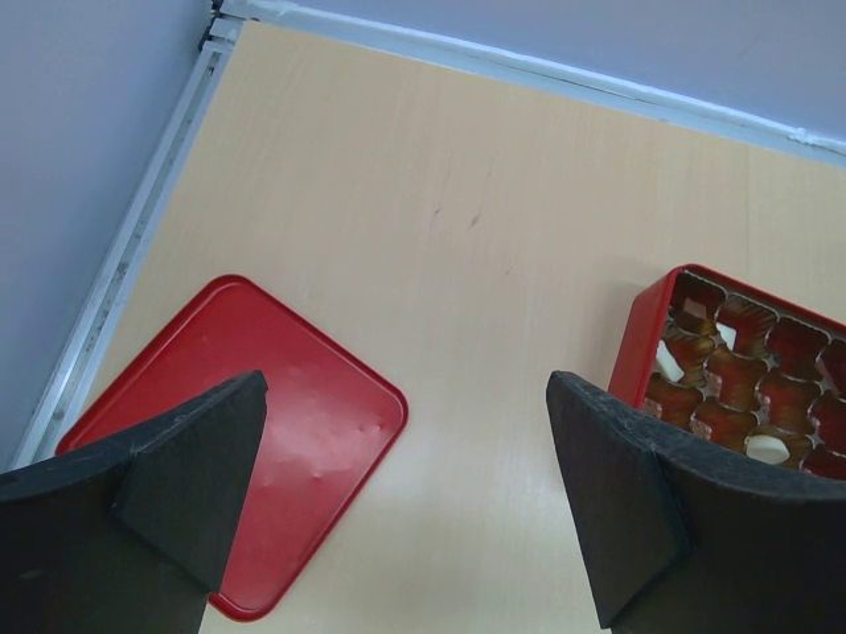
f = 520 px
Does the red lid lie closer than 10 centimetres to the tips of the claw?
A. No B. Yes
A
